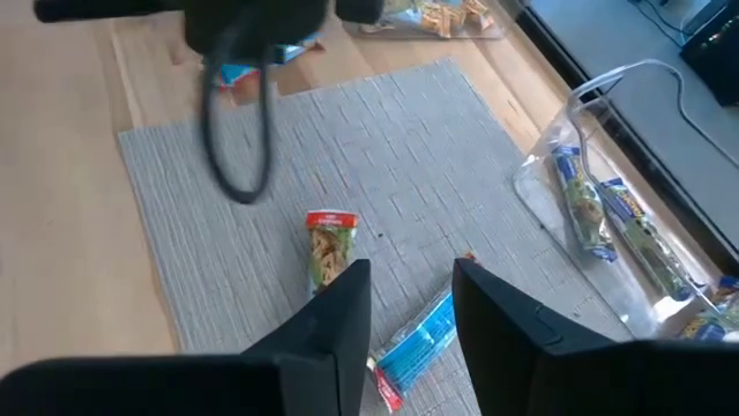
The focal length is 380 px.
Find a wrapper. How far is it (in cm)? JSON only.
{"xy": [586, 213], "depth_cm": 36.3}
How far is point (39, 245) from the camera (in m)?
0.268
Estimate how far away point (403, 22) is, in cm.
45.2
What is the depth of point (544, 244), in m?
0.360
